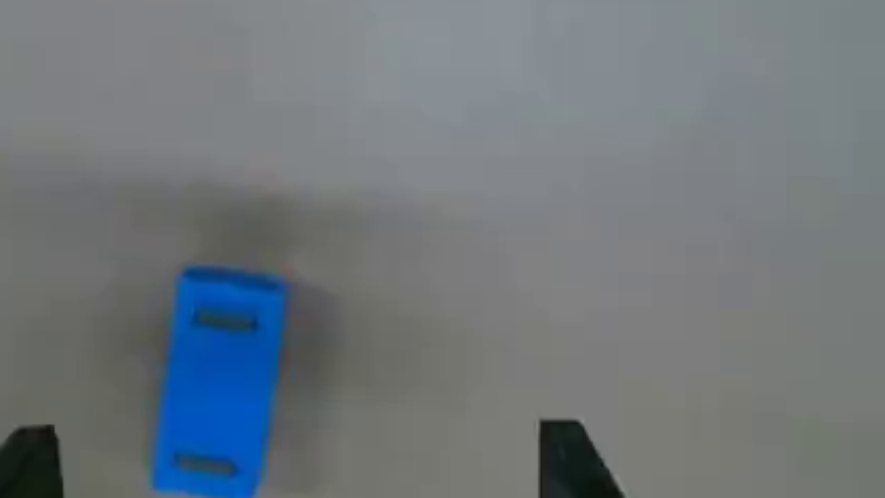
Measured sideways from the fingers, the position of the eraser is 2 inches to the left.
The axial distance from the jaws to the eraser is 9 inches.
